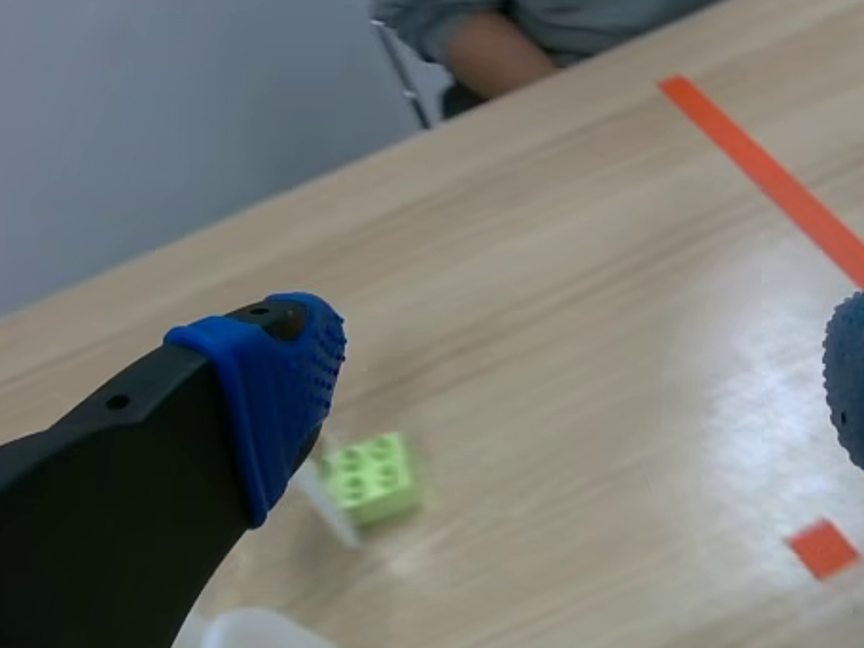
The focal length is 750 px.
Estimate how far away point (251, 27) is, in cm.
87.9
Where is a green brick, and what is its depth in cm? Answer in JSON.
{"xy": [370, 474], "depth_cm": 34.6}
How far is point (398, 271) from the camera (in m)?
0.465
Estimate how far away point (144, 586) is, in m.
0.082
